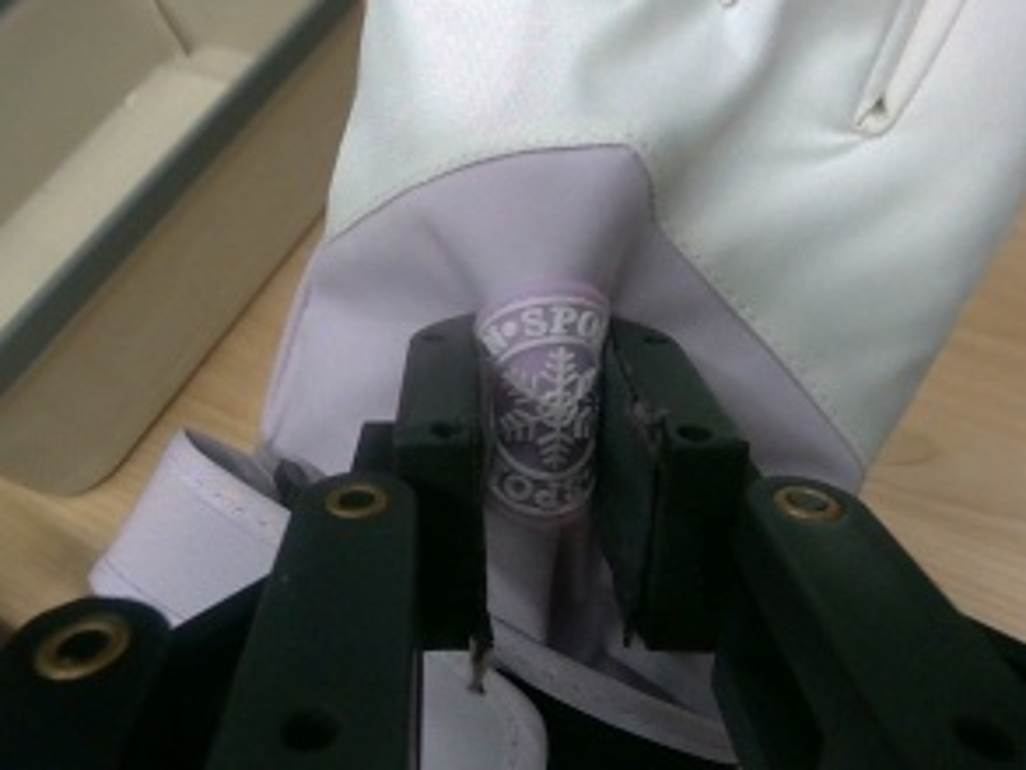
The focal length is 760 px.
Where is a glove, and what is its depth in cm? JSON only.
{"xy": [702, 131], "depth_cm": 9.4}
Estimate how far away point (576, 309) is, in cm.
8.9
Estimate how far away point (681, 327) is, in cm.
10.2
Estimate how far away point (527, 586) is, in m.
0.095
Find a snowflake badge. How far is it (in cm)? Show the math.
Position in the image: (541, 334)
Endpoints: (540, 294), (556, 517)
Apparent size = √((556 − 540)² + (517 − 294)²) = 224 px
True size ≈ 2.8 cm
Depth = focal length × true size ÷ apparent size = 760 × 2.8 ÷ 224 = 9.5 cm
